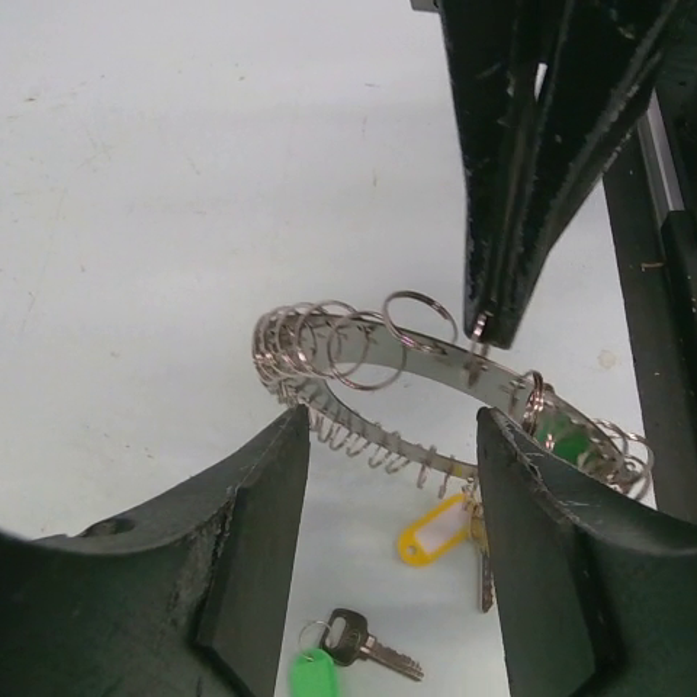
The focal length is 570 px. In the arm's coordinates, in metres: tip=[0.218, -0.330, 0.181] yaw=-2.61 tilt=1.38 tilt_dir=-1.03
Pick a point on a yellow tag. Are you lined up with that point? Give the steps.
Yellow tag: pixel (431, 533)
Spot straight below the gripper: (416, 539)
Gap right in the picture ≈ 0.008 m
Gap up in the picture ≈ 0.003 m
Picture right, in the arm's axes = (cos(yaw), sin(yaw)) = (cos(-2.61), sin(-2.61)) = (-0.862, -0.507)
Picture up, in the arm's axes = (-sin(yaw), cos(yaw)) = (0.507, -0.862)
Move = gap right × picture right + gap up × picture up = 0.008 × (-0.862, -0.507) + 0.003 × (0.507, -0.862) = (-0.005, -0.007) m
Target = tip + move = (0.218, -0.330) + (-0.005, -0.007) = (0.213, -0.337) m
Distance to move = √((-0.005)² + (-0.007)²) = 0.009 m
Lined up (within 0.02 m)? 0.009 < 0.02, so yes
